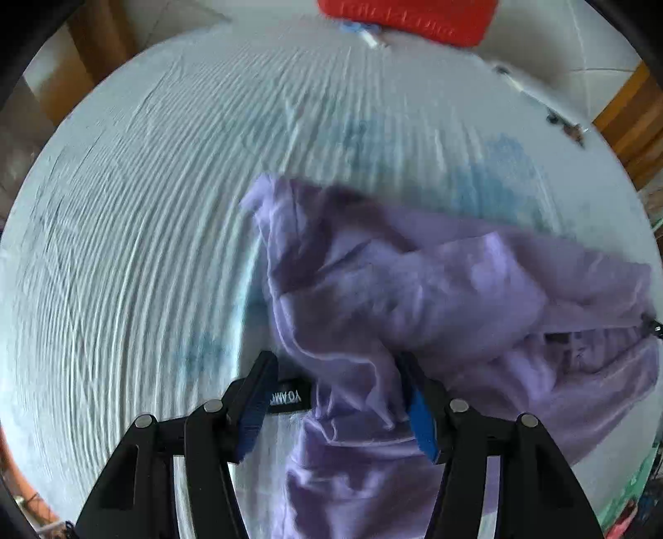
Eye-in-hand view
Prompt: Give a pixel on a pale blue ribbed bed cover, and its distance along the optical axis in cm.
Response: (x=145, y=207), 16cm

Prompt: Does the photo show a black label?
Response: yes

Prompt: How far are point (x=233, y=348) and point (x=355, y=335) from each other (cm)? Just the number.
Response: 7

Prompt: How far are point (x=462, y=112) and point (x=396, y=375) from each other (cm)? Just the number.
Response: 30

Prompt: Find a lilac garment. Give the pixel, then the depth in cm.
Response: (x=435, y=290), 12cm

